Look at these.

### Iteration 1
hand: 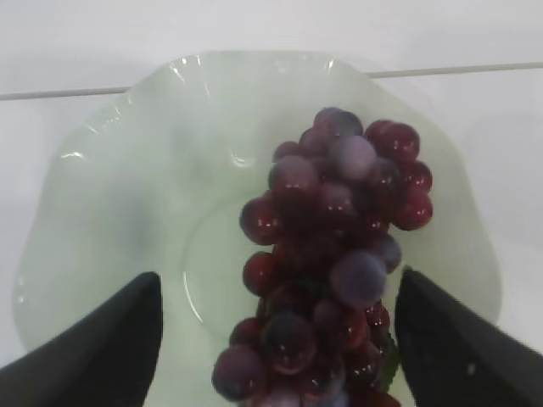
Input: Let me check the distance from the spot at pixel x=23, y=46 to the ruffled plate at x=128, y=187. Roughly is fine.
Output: Estimated: 14 cm.

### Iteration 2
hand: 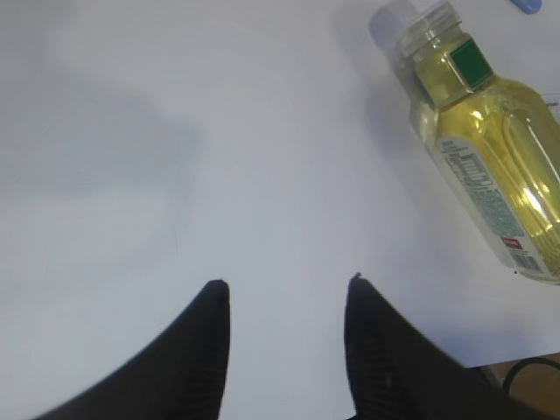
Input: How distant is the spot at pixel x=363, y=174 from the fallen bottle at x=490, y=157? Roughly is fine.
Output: Estimated: 9 cm.
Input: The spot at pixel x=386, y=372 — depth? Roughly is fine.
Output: It's about 8 cm away.
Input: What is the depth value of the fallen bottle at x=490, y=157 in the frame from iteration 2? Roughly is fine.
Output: 28 cm or so.
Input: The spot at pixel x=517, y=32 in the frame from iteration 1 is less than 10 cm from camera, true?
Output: no
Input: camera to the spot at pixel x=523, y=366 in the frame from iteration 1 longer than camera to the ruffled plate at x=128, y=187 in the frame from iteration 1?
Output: no
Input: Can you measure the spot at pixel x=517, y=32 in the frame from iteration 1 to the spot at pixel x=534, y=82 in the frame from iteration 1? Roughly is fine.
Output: Around 4 cm, point to point.
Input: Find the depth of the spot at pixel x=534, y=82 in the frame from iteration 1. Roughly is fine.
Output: The camera is 28 cm from the spot at pixel x=534, y=82 in the frame from iteration 1.
